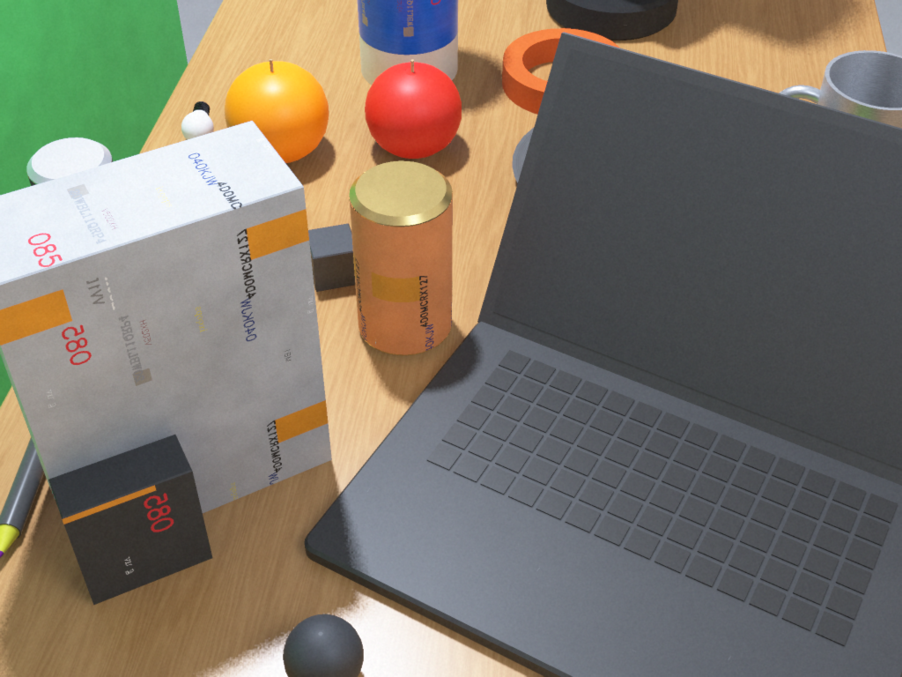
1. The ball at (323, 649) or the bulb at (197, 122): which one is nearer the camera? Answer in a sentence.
That would be the ball.
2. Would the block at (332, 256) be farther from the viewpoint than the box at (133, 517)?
yes
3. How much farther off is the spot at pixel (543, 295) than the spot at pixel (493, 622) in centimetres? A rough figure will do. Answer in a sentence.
That's about 15cm.
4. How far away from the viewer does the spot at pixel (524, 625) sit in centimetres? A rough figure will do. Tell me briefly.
Maybe 65cm.
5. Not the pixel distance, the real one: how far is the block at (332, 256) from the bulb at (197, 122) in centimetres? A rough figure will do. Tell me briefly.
Roughly 22cm in a straight line.
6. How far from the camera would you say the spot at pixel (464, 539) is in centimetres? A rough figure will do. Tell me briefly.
Somewhere near 70cm.
